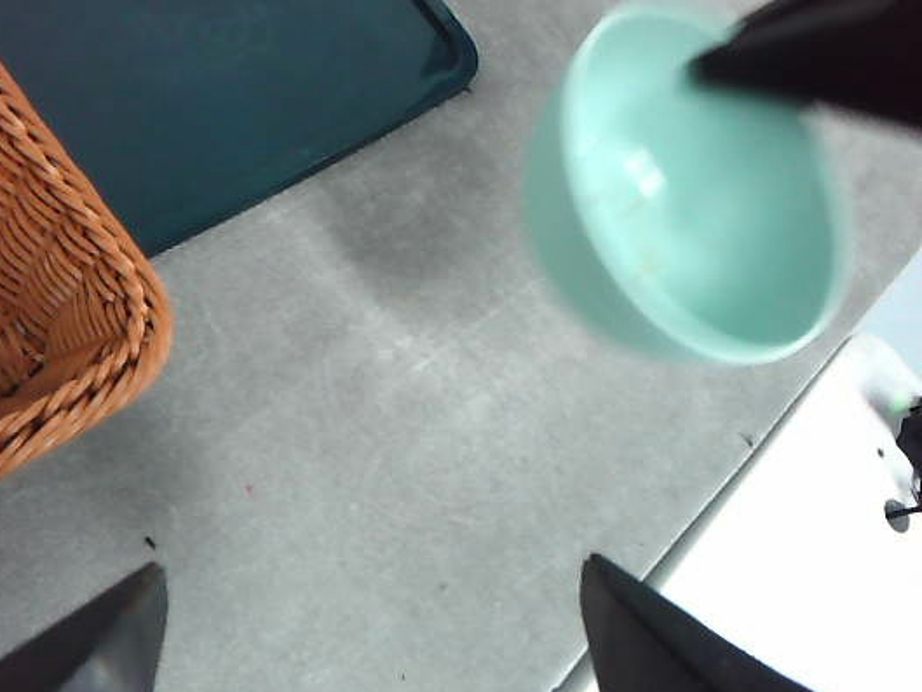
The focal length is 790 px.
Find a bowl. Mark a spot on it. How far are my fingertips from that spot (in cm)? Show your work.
Where the fingertips would meet: pixel (383, 581), depth ≈ 12.3 cm
Bowl: pixel (687, 182), depth ≈ 29.6 cm
Forward = object depth − fingertip depth = 29.6 − 12.3 = 17.3 cm
Right of the fingertips ≈ 11.5 cm
Down from the fingertips ≈ -10.8 cm
Total distance = √(forward² + right² + down²) = √(17.3² + 11.5² + (-10.8)²) = 23.4 cm
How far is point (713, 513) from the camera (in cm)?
41.3
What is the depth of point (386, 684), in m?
0.315
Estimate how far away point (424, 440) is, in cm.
35.9
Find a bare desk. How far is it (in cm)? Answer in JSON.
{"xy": [382, 497], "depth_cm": 34.2}
